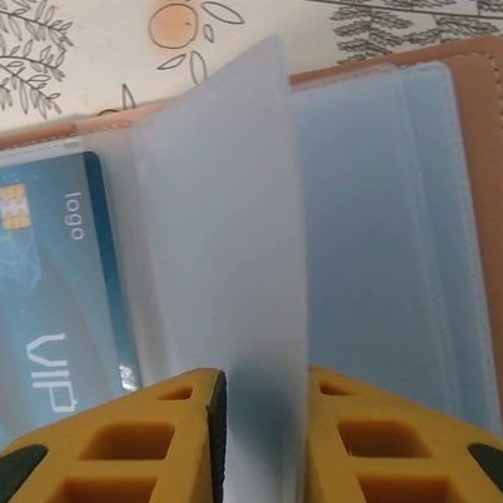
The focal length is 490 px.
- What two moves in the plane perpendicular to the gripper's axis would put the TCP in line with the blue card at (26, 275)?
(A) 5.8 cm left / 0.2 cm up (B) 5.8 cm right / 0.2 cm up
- A
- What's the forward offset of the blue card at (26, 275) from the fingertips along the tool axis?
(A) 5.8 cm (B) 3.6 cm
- B
